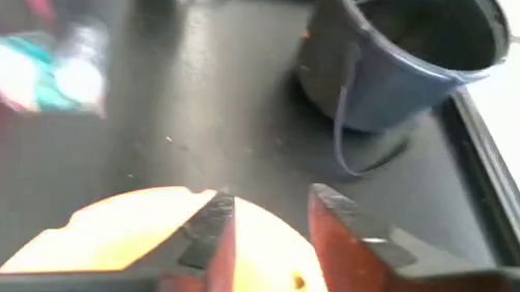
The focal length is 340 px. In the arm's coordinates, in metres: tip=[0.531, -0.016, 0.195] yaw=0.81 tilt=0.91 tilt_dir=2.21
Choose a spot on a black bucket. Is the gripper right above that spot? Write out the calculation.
Black bucket: at (408, 37)
Spot straight below the gripper: (199, 286)
Offset right in the picture ≈ 0.216 m
Offset up in the picture ≈ 0.265 m
Picture right, in the arm's axes = (cos(yaw), sin(yaw)) = (cos(0.81), sin(0.81)) = (0.689, 0.724)
Picture up, in the arm's axes = (-sin(yaw), cos(yaw)) = (-0.724, 0.689)
Move = offset right × picture right + offset up × picture up = 0.216 × (0.689, 0.724) + 0.265 × (-0.724, 0.689) = (-0.043, 0.339) m
Goal = tip + move = (0.531, -0.016) + (-0.043, 0.339) = (0.488, 0.323) m
Length of the move = √((-0.043)² + 0.339²) = 0.342 m
Lined up (within 0.02 m)? 0.342 ≥ 0.02, so no
